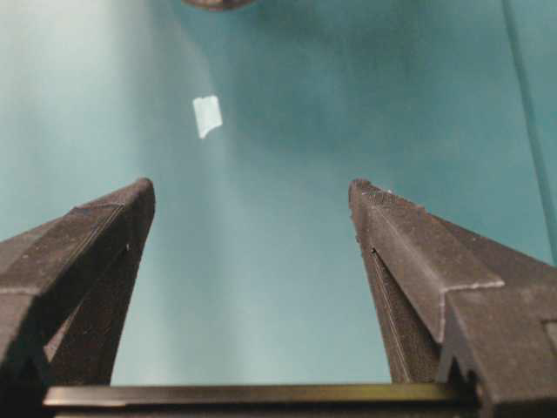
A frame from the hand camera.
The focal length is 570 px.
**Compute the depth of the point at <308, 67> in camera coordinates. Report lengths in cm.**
Around 27.4 centimeters

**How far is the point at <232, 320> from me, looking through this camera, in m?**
Around 0.271 meters

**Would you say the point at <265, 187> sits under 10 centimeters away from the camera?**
No

